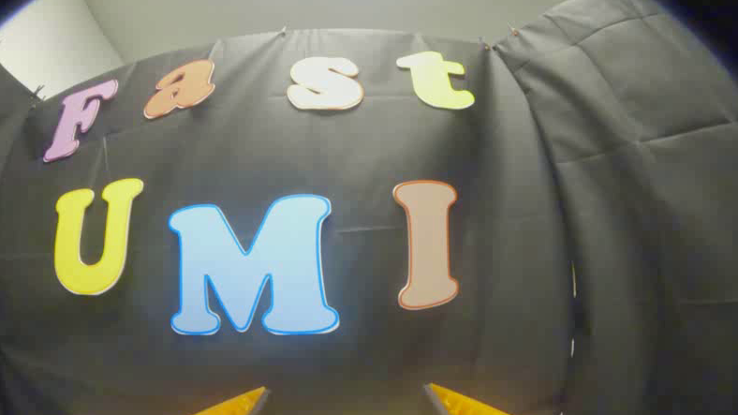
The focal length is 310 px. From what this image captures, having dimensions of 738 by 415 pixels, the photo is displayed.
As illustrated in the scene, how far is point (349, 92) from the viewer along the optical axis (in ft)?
2.662

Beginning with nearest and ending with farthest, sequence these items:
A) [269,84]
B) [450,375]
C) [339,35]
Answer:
[450,375] → [269,84] → [339,35]

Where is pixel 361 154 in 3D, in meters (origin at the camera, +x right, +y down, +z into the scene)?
(-0.018, -0.151, 0.732)

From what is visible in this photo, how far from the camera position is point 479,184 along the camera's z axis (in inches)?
30.96

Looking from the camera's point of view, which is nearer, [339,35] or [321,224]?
[321,224]

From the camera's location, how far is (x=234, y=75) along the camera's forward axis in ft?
2.516

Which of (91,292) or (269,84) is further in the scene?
(269,84)

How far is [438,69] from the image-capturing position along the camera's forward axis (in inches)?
36.20

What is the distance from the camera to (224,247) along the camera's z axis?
1.903 feet

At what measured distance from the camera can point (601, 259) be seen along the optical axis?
56.7 cm

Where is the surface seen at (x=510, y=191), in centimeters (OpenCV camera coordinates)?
(38.1, -6.3, 74.8)

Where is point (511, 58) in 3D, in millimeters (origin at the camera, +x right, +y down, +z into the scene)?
(541, -668, 916)

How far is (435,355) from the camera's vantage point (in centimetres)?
62.4

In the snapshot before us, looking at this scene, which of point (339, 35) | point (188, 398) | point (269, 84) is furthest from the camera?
point (339, 35)

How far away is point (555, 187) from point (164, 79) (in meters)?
1.224

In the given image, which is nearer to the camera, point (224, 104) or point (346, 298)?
point (346, 298)

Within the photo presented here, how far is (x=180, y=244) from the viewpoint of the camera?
56.4 cm

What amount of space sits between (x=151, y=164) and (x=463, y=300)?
2.902 ft

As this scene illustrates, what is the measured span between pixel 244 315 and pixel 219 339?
0.291 feet

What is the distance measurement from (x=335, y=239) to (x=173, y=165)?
0.458 meters

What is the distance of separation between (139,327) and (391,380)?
61.8 cm

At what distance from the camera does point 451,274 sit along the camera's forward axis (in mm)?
693

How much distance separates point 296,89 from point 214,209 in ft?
1.460
